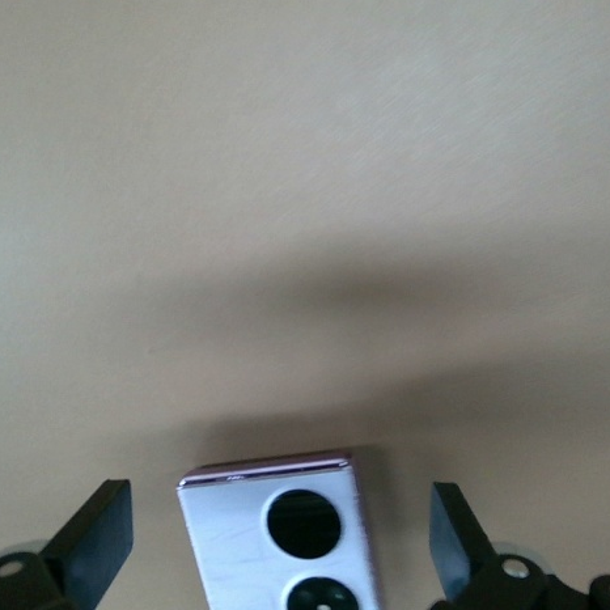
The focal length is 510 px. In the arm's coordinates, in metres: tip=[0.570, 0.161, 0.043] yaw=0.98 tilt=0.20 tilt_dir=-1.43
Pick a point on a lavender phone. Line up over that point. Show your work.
Lavender phone: at (234, 545)
Where the gripper would land: (307, 422)
Offset right in the image ≈ -0.030 m
Offset up in the image ≈ -0.049 m
Image right, in the arm's axes = (cos(yaw), sin(yaw)) = (cos(0.98), sin(0.98)) = (0.557, 0.830)
Image up, in the arm's axes = (-sin(yaw), cos(yaw)) = (-0.830, 0.557)
Move = offset right * image right + offset up * image up = -0.030 * (0.557, 0.830) + (-0.049) * (-0.830, 0.557) = (0.024, -0.052) m
New position = tip + move = (0.570, 0.161) + (0.024, -0.052) = (0.594, 0.109) m
Distance to move = sqrt(0.024^2 + (-0.052)^2) = 0.057 m
Already lined up (within 0.02 m)? 0.057 >= 0.02, so no
